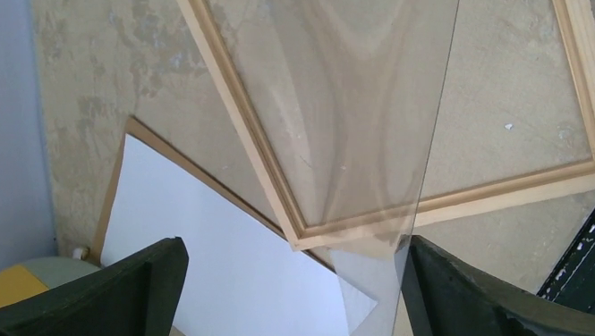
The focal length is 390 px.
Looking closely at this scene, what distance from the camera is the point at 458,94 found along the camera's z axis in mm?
347

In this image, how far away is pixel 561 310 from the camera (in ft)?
0.252

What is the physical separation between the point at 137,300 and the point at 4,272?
2.002 feet

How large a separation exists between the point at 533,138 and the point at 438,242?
0.462 feet

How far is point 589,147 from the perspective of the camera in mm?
317

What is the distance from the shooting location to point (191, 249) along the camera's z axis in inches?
22.13

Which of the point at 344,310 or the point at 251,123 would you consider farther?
the point at 344,310

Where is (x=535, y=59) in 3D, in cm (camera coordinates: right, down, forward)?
(19.8, -9.1, 31.3)

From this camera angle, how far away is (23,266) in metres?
0.586

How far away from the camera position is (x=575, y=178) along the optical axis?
318 mm

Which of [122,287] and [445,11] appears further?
[445,11]

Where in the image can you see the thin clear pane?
(357,139)

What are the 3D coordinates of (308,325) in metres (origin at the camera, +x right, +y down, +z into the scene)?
(0.015, 0.217, 0.522)

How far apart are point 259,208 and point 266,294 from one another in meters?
0.133

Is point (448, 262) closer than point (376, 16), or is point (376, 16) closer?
point (448, 262)

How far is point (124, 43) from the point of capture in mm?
484

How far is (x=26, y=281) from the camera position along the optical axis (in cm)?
57.2

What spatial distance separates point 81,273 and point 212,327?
226mm
